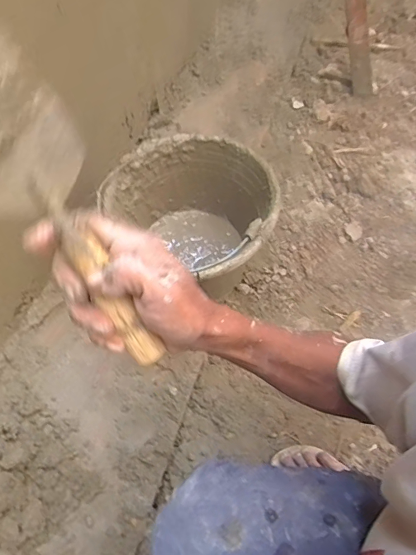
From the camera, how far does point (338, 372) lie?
0.427 meters

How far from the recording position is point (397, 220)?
1.010 metres

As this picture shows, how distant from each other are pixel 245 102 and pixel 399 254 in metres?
0.601

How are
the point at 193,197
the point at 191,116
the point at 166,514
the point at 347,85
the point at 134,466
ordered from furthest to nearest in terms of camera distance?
1. the point at 347,85
2. the point at 191,116
3. the point at 193,197
4. the point at 134,466
5. the point at 166,514

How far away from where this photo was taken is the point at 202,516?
0.366m

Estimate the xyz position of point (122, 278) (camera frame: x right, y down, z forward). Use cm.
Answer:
(-5.9, 0.1, 29.8)

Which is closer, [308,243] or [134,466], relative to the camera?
[134,466]

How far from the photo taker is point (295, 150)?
114.6cm

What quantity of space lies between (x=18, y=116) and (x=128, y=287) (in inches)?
5.82

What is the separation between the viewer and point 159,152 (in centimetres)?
79.4

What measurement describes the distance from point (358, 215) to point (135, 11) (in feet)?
2.230

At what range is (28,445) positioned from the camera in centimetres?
65.6

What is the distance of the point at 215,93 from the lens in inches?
49.11

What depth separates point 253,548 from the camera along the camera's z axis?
1.155 ft

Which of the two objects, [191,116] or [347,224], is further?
[191,116]

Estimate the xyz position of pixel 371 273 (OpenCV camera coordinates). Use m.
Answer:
(0.359, -0.010, 0.947)

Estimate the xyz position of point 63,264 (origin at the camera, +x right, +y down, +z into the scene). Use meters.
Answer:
(-0.109, -0.010, 0.323)

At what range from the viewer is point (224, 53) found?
1.354m

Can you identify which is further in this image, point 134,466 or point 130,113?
point 130,113

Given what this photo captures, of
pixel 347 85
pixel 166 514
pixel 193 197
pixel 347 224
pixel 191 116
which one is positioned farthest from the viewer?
pixel 347 85

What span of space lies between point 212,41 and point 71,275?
1307 millimetres

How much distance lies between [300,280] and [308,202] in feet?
0.704

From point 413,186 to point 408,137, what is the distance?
22.3 centimetres
